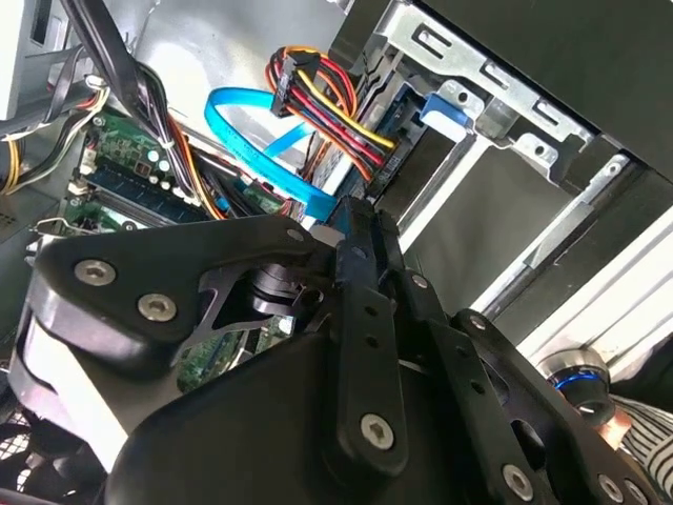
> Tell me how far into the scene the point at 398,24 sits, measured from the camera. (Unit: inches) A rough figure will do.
around 5 in
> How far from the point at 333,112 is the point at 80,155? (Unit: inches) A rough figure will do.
around 10 in
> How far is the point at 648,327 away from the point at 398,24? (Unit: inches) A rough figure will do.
around 17 in
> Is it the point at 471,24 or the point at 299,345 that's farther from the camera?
the point at 471,24
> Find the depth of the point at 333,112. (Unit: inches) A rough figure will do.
around 6 in
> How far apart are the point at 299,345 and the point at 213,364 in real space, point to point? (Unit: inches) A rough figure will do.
around 13 in
